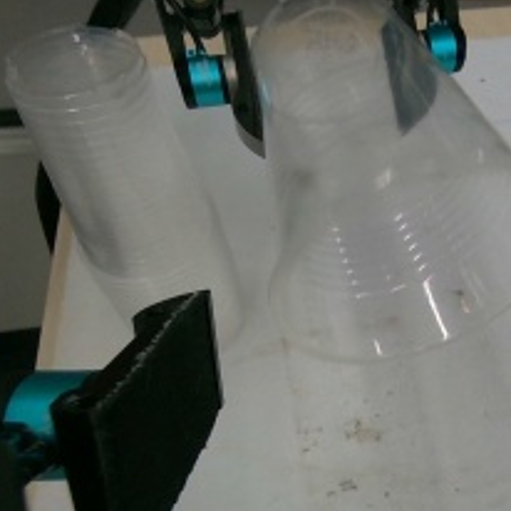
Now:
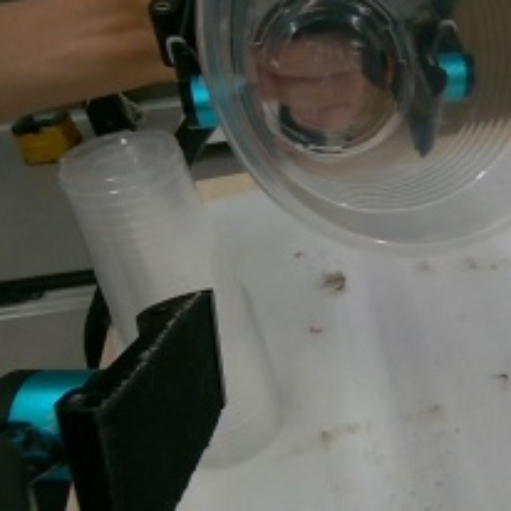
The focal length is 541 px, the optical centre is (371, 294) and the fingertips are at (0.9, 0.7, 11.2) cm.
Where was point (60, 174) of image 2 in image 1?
[7, 78]
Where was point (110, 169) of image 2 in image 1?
[64, 77]
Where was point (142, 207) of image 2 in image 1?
[104, 126]
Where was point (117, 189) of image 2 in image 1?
[76, 107]
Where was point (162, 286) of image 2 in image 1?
[124, 204]
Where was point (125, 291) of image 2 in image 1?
[85, 209]
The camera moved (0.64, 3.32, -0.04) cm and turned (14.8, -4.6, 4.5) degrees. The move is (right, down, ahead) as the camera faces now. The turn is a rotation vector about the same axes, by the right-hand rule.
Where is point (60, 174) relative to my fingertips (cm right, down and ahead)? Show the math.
Match in image 1: (7, 78)
Lens distortion: small
Without the rotation = (7, 78) rotated by (-14.8, 4.6, -4.5) degrees = (76, 258)
Parallax in y = 258 - 174 = 84 px
Pixels from centre = 258 - 294 = -36 px
Depth = (focal length * move down - pixels from centre * move ahead) / parallax = (541 * 3.32 - (-36) * (-0.04)) / 84 = (1796.12 - 1.44) / 84 = 1794.68 / 84 = 21.4 cm
Right of the camera = (x - centre x) * depth / focal length = (60 - 371) * 21.4 / 541 = -12.3 cm
Down from the camera = (y - centre y) * depth / focal length = (174 - 294) * 21.4 / 541 = -4.7 cm
Offset = (right, down, depth) - fingertips = (-12.3, -4.7, 21.4) - (0.9, 0.7, 11.2) = (-13.2, -5.4, 10.2) cm
Between the fingers? no
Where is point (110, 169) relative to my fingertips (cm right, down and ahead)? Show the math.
Match in image 1: (64, 77)
Lens distortion: small
Without the rotation = (64, 77) rotated by (-14.8, 4.6, -4.5) degrees = (126, 252)
Parallax in y = 252 - 169 = 83 px
Pixels from centre = 252 - 294 = -42 px
Depth = (focal length * move down - pixels from centre * move ahead) / parallax = (541 * 3.32 - (-42) * (-0.04)) / 83 = (1796.12 - 1.68) / 83 = 1794.44 / 83 = 21.6 cm
Right of the camera = (x - centre x) * depth / focal length = (110 - 371) * 21.6 / 541 = -10.4 cm
Down from the camera = (y - centre y) * depth / focal length = (169 - 294) * 21.6 / 541 = -5.0 cm
Offset = (right, down, depth) - fingertips = (-10.4, -5.0, 21.6) - (0.9, 0.7, 11.2) = (-11.3, -5.7, 10.4) cm
Between the fingers? no
